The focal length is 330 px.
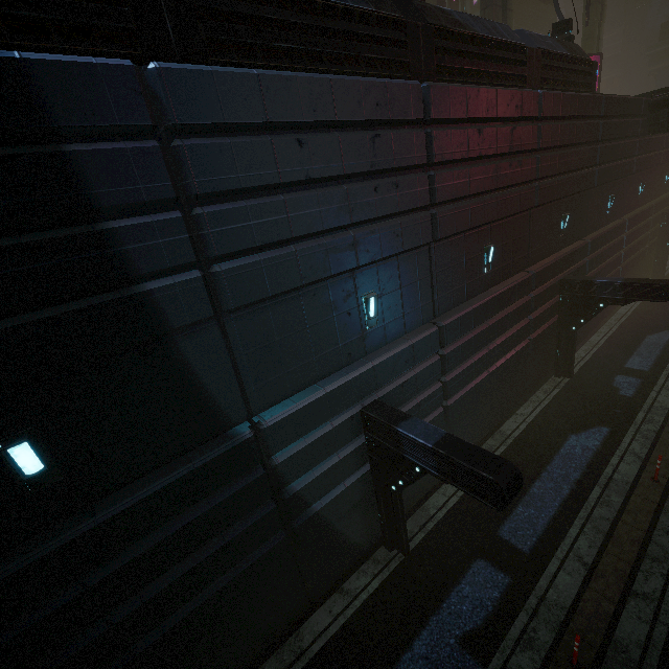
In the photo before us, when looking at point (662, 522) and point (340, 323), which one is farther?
point (662, 522)

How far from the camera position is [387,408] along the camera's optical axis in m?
8.09

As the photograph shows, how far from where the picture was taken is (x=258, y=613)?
7766 millimetres

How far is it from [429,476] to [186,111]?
11.6 meters

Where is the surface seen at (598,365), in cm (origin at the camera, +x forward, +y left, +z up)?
(1669, -1317, -154)

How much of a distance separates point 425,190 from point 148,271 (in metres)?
6.61

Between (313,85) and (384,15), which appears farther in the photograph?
(384,15)

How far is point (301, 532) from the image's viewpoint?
7.84 m

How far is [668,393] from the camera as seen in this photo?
1396 cm

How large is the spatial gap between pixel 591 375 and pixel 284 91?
58.4ft

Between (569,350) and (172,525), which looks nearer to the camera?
(172,525)

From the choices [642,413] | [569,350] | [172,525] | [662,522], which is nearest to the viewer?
[172,525]

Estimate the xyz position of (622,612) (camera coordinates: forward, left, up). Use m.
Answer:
(7.68, -6.61, -6.37)

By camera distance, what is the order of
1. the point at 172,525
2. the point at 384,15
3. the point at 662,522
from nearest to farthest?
the point at 172,525 < the point at 384,15 < the point at 662,522

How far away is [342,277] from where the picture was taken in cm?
747

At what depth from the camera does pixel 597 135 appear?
47.1 ft

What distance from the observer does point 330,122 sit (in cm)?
638

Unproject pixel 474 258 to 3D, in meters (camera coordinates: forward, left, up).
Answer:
(10.60, -4.42, 2.40)

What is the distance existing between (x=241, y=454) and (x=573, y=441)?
12.4 meters

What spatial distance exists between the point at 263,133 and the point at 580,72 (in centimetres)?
1605

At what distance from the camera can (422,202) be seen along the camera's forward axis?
8.33 m

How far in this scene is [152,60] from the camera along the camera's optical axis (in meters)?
4.84

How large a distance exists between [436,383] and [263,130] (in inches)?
320
